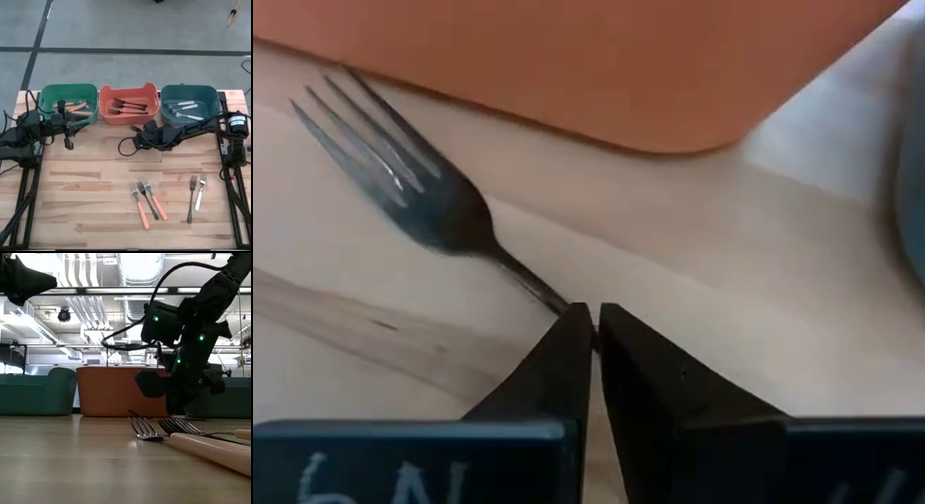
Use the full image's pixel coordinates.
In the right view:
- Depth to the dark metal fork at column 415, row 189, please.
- around 12.8 centimeters
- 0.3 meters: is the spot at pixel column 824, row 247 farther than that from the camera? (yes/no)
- no
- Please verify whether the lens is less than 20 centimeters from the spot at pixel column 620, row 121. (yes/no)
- yes
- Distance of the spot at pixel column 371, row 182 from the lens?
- around 12.8 centimeters
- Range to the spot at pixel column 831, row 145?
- around 15.1 centimeters
